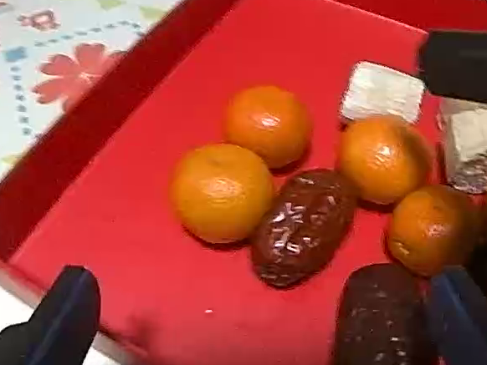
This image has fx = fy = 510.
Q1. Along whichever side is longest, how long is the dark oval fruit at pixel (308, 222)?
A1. 4.5 cm.

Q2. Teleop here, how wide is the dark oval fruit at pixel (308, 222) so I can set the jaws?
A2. 2.6 cm.

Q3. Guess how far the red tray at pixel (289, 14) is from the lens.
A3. 28.2 cm.

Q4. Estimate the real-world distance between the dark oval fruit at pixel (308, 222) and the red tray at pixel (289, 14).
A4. 15.2 cm.

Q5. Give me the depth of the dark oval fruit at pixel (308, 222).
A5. 16.5 cm.

